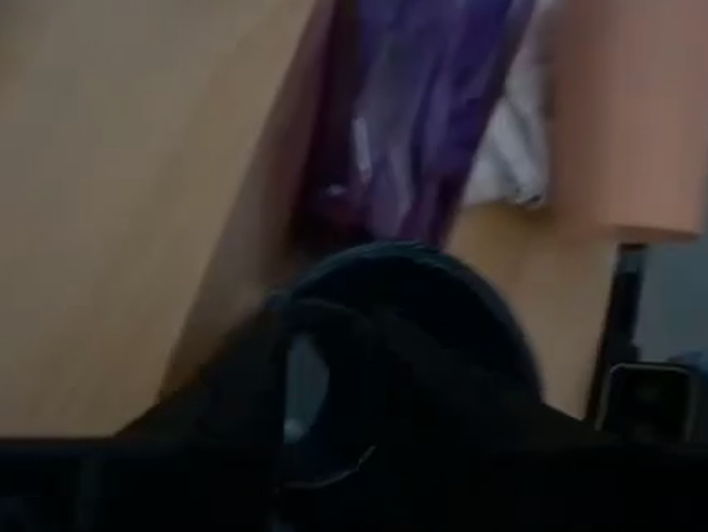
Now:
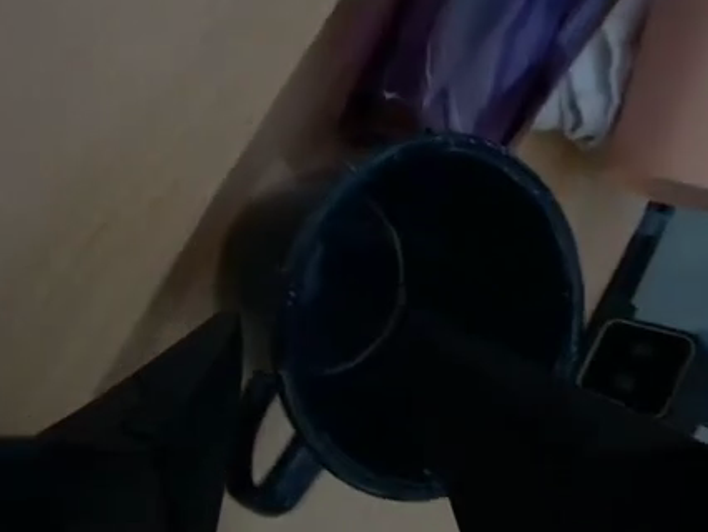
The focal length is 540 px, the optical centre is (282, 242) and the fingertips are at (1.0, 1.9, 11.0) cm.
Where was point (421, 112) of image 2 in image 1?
[357, 206]
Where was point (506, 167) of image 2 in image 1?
[437, 262]
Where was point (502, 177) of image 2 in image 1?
[437, 272]
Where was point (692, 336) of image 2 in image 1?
[687, 367]
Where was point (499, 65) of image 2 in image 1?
[413, 155]
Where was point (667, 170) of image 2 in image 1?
[609, 216]
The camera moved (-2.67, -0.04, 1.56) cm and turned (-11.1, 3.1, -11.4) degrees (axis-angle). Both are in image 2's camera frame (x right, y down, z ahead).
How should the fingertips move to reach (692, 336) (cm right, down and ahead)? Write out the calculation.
Match in image 1: (687, 367)
Lens distortion: small
Without the rotation = (687, 367) rotated by (11.1, -3.1, 11.4) degrees = (609, 327)
Disparity in x = 609 - 692 = -83 px
Pixels from centre = 609 - 282 = 327 px
Depth = (focal length * move right - pixels from centre * move ahead) / disparity = (540 * (-2.67) - 327 * 1.56) / (-83) = (-1441.8 - 510.12) / (-83) = -1951.92 / (-83) = 23.5 cm
Right of the camera ~ 18.1 cm
Down from the camera ~ 4.2 cm
Offset = (right, down, depth) - fingertips = (18.1, 4.2, 23.5) - (1.0, 1.9, 11.0) = (17.1, 2.3, 12.5) cm
If I closed now, would that point be between the fingertips? no
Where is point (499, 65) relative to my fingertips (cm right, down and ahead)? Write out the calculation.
Match in image 1: (413, 155)
Lens distortion: small
Without the rotation = (413, 155) rotated by (11.1, -3.1, 11.4) degrees = (414, 72)
Disparity in x = 414 - 499 = -85 px
Pixels from centre = 414 - 282 = 132 px
Depth = (focal length * move right - pixels from centre * move ahead) / disparity = (540 * (-2.67) - 132 * 1.56) / (-85) = (-1441.8 - 205.92) / (-85) = -1647.72 / (-85) = 19.4 cm
Right of the camera = (x - centre x) * depth / focal length = (499 - 282) * 19.4 / 540 = 7.8 cm
Down from the camera = (y - centre y) * depth / focal length = (65 - 242) * 19.4 / 540 = -6.4 cm
Offset = (right, down, depth) - fingertips = (7.8, -6.4, 19.4) - (1.0, 1.9, 11.0) = (6.8, -8.3, 8.4) cm
If I closed now, would that point be between the fingertips? no
